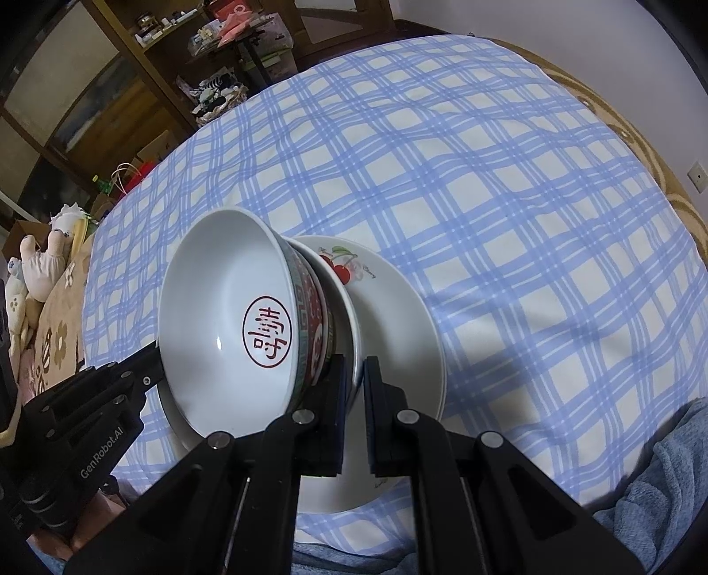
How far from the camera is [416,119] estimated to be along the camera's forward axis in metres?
0.23

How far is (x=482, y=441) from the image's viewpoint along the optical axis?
0.209 feet

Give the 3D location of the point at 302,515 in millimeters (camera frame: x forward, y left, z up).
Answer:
(156, 39, -173)

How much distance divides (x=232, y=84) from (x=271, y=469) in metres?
1.52

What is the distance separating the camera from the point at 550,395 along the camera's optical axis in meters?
0.14

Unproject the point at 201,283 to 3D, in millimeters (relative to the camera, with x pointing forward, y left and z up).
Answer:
(149, 93, 6)

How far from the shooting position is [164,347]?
13.5 centimetres

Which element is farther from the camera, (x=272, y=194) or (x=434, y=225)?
(x=272, y=194)

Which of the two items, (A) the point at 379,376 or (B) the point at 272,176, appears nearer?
(A) the point at 379,376

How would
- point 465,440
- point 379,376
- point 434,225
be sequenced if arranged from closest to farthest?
1. point 465,440
2. point 379,376
3. point 434,225

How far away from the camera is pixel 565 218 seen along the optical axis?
0.543 ft

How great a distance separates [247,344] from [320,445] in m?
0.10

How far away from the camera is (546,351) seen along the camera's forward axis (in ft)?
0.49

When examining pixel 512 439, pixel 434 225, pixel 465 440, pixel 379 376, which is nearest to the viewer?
pixel 465 440

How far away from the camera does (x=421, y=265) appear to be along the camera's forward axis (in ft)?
0.63

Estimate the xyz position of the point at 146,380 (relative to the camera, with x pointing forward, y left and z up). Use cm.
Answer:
(11.9, 12.0, -5.0)

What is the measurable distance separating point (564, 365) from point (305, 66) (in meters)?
1.92

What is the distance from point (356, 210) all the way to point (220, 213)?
0.399ft

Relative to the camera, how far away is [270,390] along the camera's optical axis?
0.465 feet

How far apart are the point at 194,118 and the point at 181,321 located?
1.38m

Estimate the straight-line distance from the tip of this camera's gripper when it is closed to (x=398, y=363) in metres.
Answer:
0.04

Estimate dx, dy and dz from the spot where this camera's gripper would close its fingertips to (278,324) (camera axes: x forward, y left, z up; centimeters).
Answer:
(1.6, 4.2, 1.9)

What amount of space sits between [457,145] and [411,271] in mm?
133

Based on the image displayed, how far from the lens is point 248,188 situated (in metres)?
0.26

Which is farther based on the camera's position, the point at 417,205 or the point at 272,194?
the point at 272,194

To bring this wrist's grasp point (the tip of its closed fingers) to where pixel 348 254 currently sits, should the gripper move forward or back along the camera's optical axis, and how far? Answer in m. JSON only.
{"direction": "forward", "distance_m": 0.048}

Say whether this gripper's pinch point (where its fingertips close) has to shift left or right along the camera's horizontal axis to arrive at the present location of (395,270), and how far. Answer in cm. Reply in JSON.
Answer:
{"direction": "right", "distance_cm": 2.4}
